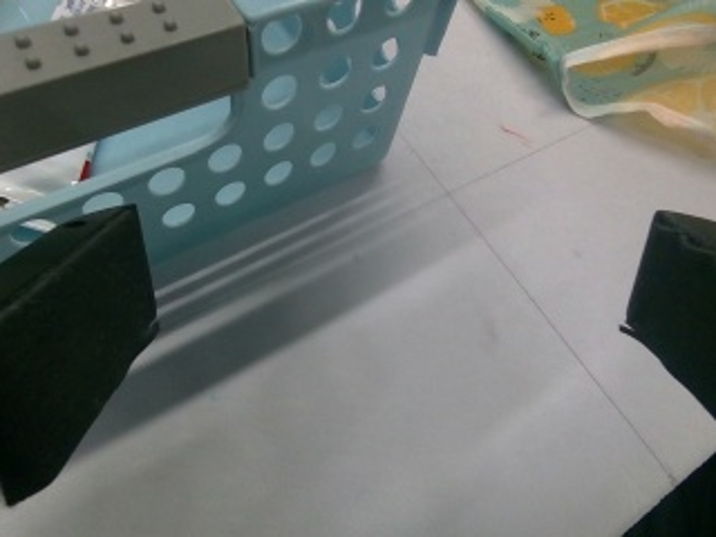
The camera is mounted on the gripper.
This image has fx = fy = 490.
The blue basket seen at column 309, row 124 is at a depth of 12.7 centimetres.
The z-distance from the camera to the point at column 345, row 227 is 16.1 centimetres.
Between the point at column 97, row 493 and the point at column 345, row 166, the greater distance from the camera belongs to the point at column 345, row 166.
For the point at column 625, row 513 versus the point at column 168, row 74, closer to the camera is the point at column 168, row 74.
Between the point at column 83, row 511 and the point at column 180, row 330, the object deeper in the scene is the point at column 180, row 330.
The distance separating the blue basket seen at column 309, row 124 and the point at column 345, row 166 is roughly 3.4 centimetres.
